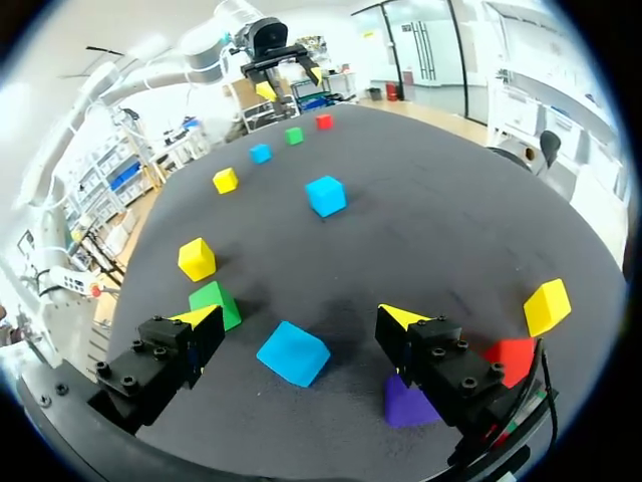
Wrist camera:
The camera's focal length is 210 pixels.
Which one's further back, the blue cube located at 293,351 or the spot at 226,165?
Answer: spot at 226,165
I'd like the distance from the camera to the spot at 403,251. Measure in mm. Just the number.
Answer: 171
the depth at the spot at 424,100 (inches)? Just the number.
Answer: 118.5
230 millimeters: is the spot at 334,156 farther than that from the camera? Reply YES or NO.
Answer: YES.
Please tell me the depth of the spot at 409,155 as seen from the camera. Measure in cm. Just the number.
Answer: 28.8
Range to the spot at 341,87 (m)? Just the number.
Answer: 3.694
